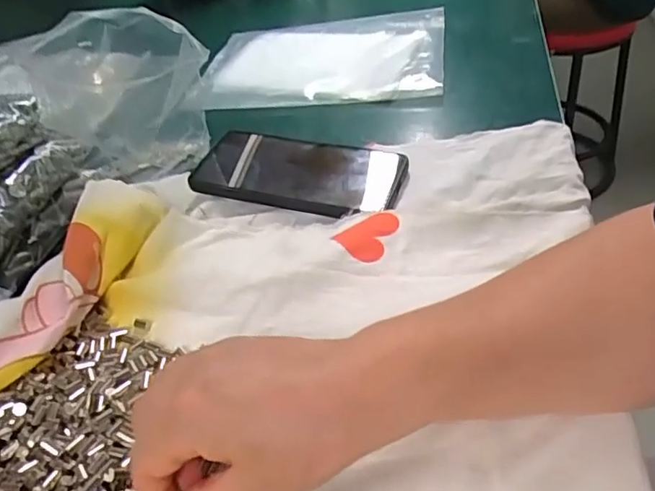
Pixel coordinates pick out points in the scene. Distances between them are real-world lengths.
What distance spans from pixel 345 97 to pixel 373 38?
111 mm

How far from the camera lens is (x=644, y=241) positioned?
0.275 metres

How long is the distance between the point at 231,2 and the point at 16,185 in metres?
0.536

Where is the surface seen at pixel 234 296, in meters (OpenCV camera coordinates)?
(-0.059, 0.032, 0.363)

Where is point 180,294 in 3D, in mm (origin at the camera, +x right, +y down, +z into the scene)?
(-96, 32, 378)

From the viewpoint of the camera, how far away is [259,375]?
0.241m

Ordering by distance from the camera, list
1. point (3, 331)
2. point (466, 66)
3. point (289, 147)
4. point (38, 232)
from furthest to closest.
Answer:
point (466, 66)
point (289, 147)
point (38, 232)
point (3, 331)

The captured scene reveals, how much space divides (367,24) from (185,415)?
0.537 metres

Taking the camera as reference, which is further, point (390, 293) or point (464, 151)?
point (464, 151)

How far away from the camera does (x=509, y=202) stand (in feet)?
1.317

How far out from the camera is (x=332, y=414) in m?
0.232

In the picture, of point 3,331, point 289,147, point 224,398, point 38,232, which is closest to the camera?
point 224,398

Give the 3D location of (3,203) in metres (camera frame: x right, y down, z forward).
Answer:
(-0.225, -0.029, 0.401)

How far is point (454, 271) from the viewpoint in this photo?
1.200ft

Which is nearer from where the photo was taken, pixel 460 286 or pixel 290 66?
pixel 460 286

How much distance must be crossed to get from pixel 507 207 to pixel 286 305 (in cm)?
16.6

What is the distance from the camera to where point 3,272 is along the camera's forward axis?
1.305ft

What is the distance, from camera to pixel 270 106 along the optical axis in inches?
22.29

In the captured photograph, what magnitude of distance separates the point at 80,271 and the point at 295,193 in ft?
0.515

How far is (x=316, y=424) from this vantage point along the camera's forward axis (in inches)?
9.12

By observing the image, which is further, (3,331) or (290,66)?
(290,66)

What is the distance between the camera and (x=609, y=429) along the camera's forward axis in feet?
0.882

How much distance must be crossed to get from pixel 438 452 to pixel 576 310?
0.303 ft
